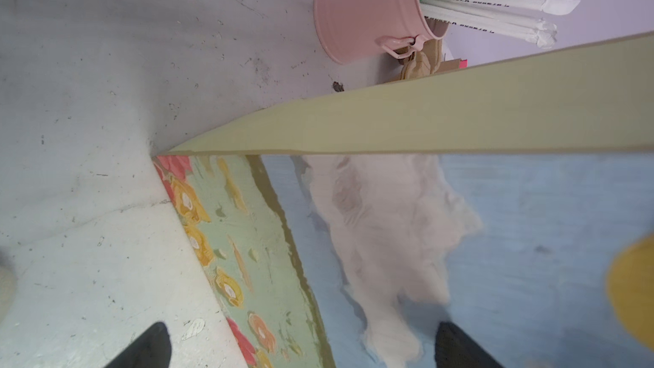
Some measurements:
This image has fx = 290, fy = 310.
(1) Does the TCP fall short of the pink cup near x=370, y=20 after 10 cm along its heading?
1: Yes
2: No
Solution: 1
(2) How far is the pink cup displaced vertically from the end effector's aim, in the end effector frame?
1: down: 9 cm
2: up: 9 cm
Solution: 2
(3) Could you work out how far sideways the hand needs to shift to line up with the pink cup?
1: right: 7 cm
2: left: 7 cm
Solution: 1
